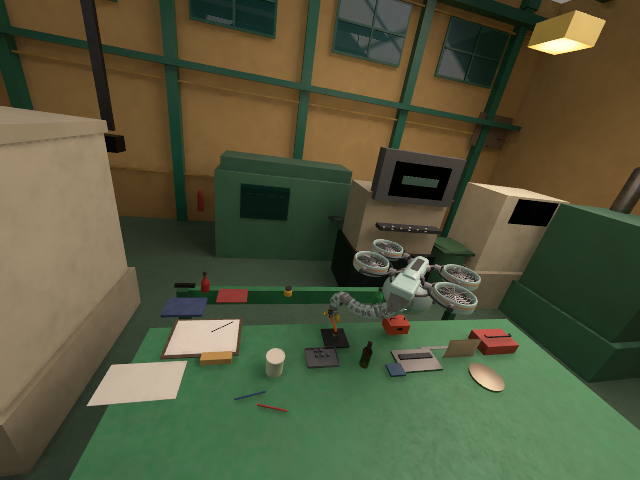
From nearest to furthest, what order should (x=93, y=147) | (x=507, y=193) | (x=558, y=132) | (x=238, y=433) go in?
(x=238, y=433) → (x=93, y=147) → (x=507, y=193) → (x=558, y=132)

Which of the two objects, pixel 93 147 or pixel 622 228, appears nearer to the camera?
pixel 93 147

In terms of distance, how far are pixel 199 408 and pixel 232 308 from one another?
6.572 feet

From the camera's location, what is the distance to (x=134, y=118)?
4690mm

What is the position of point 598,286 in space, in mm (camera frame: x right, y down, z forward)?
(3249, 543, 3021)

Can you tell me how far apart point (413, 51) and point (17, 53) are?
21.771ft

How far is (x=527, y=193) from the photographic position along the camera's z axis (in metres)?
3.85

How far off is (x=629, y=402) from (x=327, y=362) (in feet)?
12.12

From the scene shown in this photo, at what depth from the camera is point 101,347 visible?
2.37 m

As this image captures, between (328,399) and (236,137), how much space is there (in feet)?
16.39

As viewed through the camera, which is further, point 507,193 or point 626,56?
point 626,56

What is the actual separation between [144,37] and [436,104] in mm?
5594

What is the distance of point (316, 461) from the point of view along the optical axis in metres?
1.21

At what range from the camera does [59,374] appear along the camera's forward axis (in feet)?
6.12

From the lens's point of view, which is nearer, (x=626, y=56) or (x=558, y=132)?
(x=626, y=56)

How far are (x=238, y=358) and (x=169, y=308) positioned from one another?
0.70 m

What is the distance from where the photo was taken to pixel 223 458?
117.0 centimetres

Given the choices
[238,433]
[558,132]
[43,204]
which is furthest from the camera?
[558,132]

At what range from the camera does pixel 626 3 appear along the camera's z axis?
4294 mm

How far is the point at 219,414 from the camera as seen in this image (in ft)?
4.38

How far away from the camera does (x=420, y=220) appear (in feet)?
11.83

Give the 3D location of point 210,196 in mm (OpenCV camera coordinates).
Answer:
(-2309, -917, 5460)

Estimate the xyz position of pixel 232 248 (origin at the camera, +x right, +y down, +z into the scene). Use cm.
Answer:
(-146.6, 14.2, 434.0)
